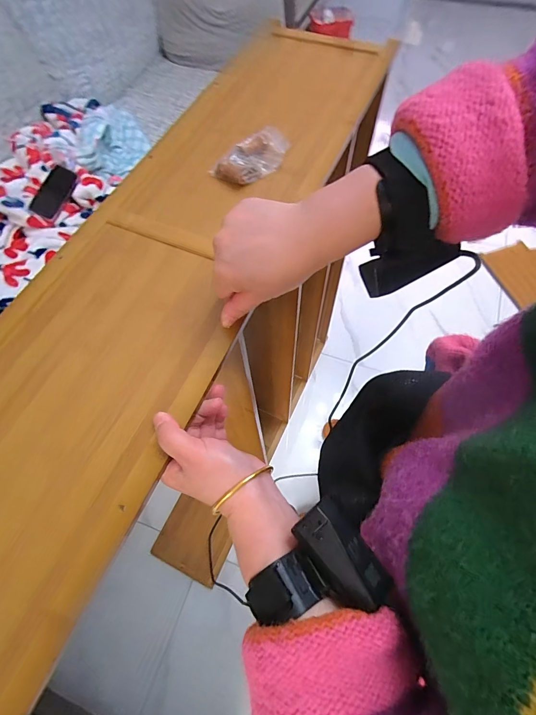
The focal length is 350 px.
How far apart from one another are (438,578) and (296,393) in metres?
1.104

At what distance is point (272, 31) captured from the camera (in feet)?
1.862

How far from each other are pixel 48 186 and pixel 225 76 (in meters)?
0.739

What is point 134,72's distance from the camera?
1391mm

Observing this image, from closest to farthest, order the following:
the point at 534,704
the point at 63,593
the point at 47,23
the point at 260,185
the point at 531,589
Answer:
the point at 534,704 < the point at 531,589 < the point at 63,593 < the point at 260,185 < the point at 47,23

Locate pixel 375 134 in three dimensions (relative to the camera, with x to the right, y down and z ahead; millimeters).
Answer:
(625, -1291, 2016)

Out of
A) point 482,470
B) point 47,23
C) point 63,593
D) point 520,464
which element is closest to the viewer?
point 520,464

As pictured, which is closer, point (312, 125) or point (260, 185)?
point (260, 185)

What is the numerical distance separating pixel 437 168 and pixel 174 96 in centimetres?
157.6

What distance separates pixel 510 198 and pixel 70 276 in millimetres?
391

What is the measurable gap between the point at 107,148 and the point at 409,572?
1.476 metres

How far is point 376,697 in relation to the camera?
190mm

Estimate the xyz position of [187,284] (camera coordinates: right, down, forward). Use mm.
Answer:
(-85, -76, 363)

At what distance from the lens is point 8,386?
0.324m

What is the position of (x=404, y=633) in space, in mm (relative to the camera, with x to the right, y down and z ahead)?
(83, 168, 211)

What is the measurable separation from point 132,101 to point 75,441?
1549mm

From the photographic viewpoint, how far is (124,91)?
1.366 m

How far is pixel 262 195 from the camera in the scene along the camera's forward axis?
0.426 m

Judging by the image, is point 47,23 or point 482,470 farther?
point 47,23

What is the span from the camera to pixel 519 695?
0.136 meters

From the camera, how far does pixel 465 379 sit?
30.0 centimetres

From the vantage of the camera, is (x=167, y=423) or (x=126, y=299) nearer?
(x=167, y=423)

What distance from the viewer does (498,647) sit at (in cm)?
14.7
